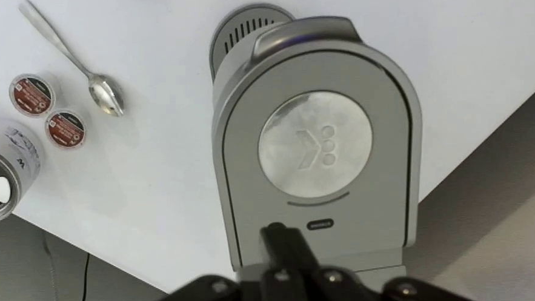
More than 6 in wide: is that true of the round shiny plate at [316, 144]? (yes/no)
no
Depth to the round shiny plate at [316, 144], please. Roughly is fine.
about 0.24 m
